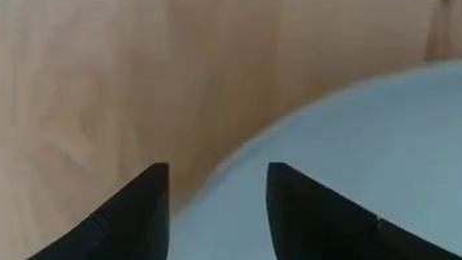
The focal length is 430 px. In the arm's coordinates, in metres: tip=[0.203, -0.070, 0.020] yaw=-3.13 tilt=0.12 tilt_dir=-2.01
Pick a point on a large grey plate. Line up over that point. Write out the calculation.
Large grey plate: pixel (453, 143)
Going straight down, the gripper lands at: (204, 151)
Gap right in the image ≈ 0.076 m
Gap up in the image ≈ 0.004 m
Image right, in the arm's axes = (cos(yaw), sin(yaw)) = (cos(-3.13), sin(-3.13)) = (-1.000, -0.012)
Image up, in the arm's axes = (-sin(yaw), cos(yaw)) = (0.012, -1.000)
Move = gap right * image right + gap up * image up = 0.076 * (-1.000, -0.012) + 0.004 * (0.012, -1.000) = (-0.076, -0.005) m
Goal = tip + move = (0.203, -0.070) + (-0.076, -0.005) = (0.127, -0.075) m
Distance to move = sqrt((-0.076)^2 + (-0.005)^2) = 0.076 m
Lined up to begin with (within 0.02 m)? 0.076 >= 0.02, so no
